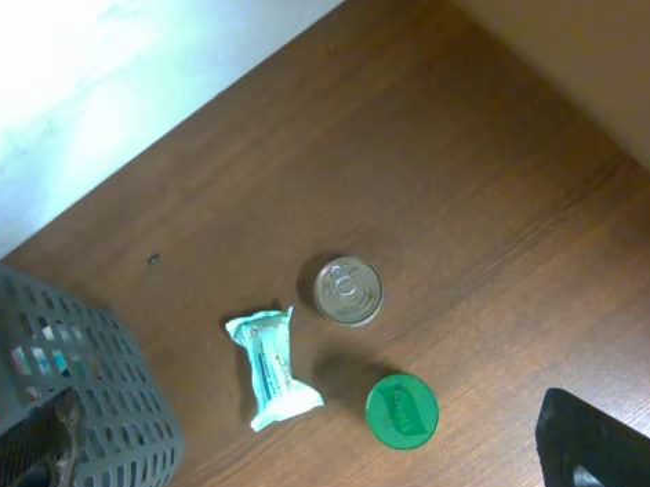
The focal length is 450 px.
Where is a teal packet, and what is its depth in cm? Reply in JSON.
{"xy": [287, 398], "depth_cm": 45.6}
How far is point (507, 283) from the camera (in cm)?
49.6
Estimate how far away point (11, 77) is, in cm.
44.2
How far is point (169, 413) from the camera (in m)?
0.504
